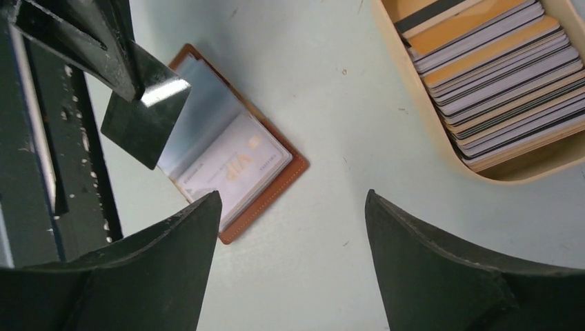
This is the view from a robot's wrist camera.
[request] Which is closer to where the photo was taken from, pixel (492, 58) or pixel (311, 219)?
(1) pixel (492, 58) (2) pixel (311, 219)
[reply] 1
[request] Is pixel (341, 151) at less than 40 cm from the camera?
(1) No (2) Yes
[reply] 2
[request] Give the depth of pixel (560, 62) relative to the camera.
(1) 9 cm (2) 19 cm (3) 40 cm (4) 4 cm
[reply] 2
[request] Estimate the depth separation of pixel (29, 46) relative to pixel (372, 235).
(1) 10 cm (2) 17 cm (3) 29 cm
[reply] 2
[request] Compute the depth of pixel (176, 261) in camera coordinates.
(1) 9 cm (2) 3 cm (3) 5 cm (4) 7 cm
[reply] 1
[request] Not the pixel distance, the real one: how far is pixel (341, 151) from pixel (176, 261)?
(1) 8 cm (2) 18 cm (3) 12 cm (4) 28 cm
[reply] 2
